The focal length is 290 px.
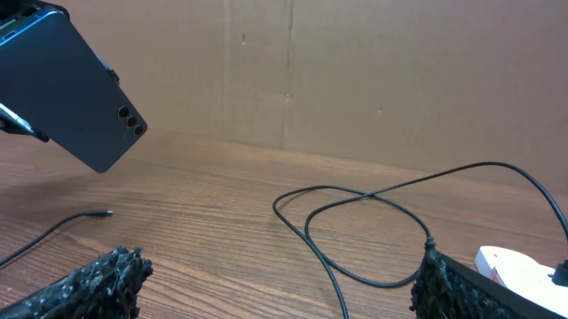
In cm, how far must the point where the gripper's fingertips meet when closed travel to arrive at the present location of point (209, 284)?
25.0

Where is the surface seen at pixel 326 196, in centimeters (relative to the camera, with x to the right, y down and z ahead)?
(7.5, 6.4, 48.5)

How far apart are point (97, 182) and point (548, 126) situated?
31.29 inches

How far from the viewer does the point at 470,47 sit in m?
0.50

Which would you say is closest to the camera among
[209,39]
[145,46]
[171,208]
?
[171,208]

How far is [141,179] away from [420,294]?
0.50 meters

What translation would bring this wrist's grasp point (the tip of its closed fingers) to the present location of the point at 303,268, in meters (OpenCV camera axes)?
(0.026, 0.094, 0.243)

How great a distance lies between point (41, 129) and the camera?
0.783 feet

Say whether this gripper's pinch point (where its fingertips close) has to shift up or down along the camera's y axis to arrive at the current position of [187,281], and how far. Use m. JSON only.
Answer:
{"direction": "down", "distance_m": 0.099}

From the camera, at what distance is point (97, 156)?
0.978 ft

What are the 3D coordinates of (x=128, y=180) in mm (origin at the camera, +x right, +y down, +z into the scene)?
(-267, 39, 500)

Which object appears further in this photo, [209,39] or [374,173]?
[209,39]

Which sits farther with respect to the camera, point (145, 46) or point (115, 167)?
point (145, 46)

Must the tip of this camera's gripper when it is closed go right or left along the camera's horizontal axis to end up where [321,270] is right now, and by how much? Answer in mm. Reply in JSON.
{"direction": "right", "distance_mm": 47}

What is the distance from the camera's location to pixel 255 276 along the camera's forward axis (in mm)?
322

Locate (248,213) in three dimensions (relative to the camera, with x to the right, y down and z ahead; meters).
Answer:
(-0.048, 0.083, 0.427)

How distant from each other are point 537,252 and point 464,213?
0.10 m

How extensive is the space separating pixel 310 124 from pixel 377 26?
22.7 cm

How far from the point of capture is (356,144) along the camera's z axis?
613 millimetres

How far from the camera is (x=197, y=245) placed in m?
0.36

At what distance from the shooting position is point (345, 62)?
559 mm

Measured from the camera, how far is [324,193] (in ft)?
1.61

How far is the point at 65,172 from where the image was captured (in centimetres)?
51.6

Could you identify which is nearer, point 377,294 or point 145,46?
point 377,294

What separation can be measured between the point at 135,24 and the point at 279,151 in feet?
1.43

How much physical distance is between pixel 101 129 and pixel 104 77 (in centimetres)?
5.5

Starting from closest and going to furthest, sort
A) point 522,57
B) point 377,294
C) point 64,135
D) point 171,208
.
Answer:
point 64,135
point 377,294
point 171,208
point 522,57
